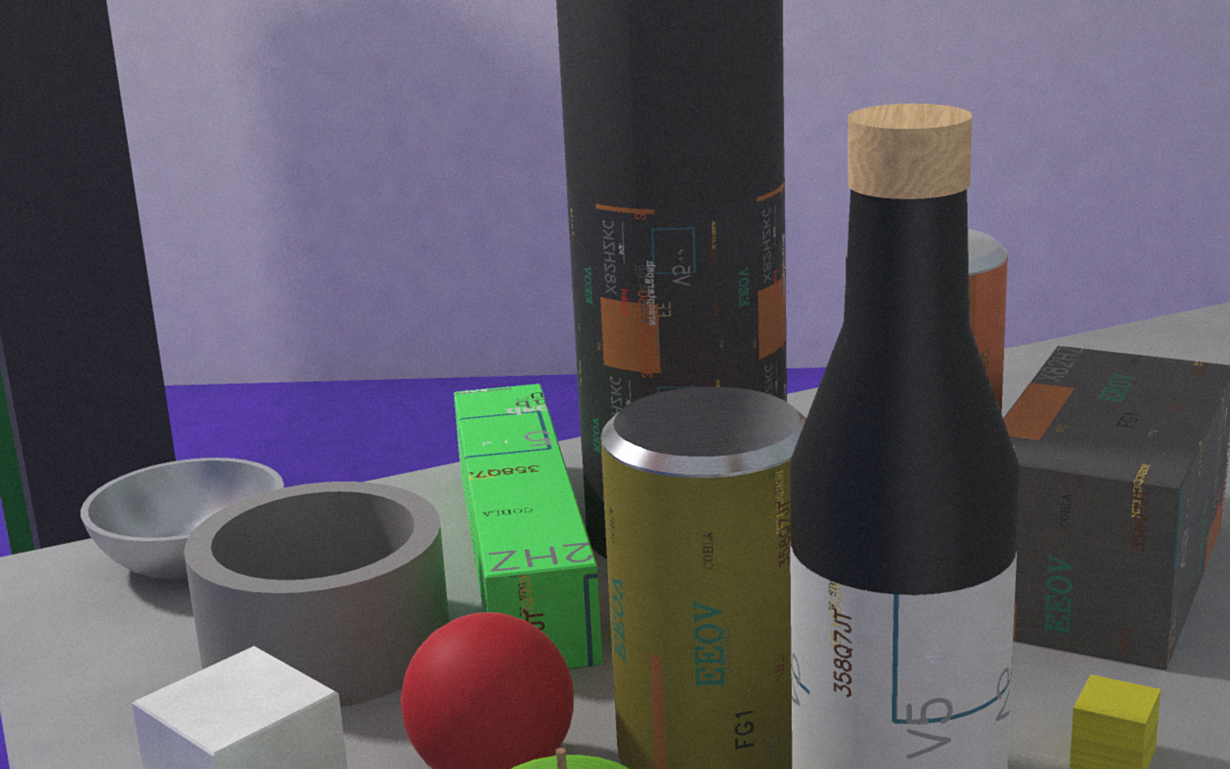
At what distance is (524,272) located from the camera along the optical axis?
3.51m

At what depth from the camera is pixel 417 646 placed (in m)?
0.61

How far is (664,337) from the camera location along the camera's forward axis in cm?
65.0

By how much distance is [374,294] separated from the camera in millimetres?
3538

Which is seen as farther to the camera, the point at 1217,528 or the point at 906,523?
the point at 1217,528

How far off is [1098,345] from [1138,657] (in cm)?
34.9

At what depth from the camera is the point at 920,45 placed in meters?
3.30

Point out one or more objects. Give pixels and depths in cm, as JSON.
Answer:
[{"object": "cube", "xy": [1114, 725], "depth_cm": 53.3}, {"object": "bottle", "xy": [904, 481], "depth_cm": 41.3}]

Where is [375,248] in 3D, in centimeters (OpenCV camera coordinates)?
(-50.4, -28.6, 350.2)

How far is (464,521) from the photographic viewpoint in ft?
2.44

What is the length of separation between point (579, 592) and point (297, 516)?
12.9cm

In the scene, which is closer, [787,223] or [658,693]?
[658,693]

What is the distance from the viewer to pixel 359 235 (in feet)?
11.46

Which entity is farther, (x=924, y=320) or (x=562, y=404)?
(x=562, y=404)

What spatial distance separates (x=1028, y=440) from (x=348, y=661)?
262 millimetres

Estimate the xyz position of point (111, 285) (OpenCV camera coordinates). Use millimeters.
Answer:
(-533, -105, 1765)

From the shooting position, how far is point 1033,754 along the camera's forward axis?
1.819 ft

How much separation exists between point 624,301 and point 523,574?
11.8cm
